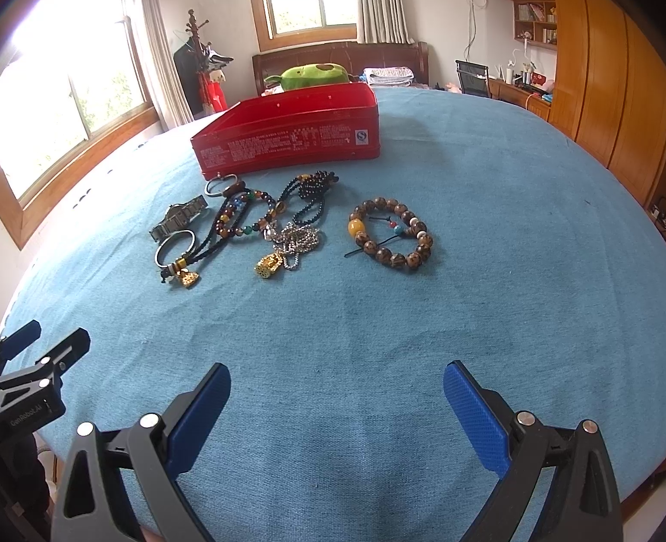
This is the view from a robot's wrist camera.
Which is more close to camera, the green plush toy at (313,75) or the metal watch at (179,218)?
Going with the metal watch.
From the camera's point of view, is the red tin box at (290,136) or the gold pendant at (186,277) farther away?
Probably the red tin box.
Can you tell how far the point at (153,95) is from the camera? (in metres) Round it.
About 1.34 m from the camera.
